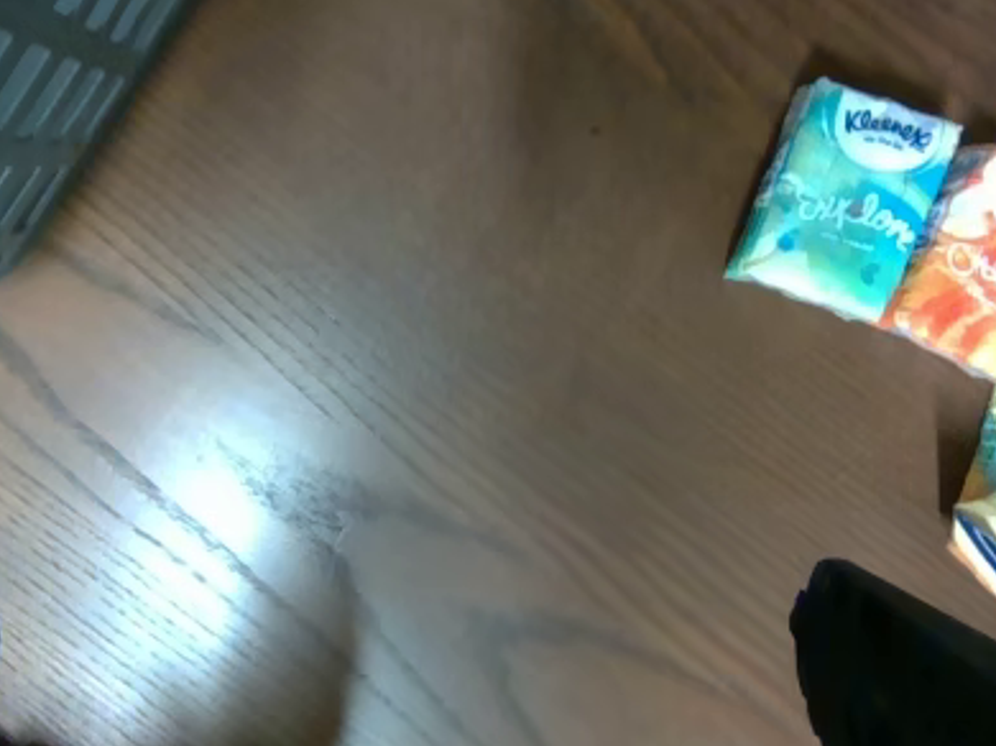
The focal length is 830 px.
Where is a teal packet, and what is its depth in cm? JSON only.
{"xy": [867, 152], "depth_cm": 28.1}
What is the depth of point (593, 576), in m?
0.334
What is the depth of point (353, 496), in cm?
33.7
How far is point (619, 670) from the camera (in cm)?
33.7
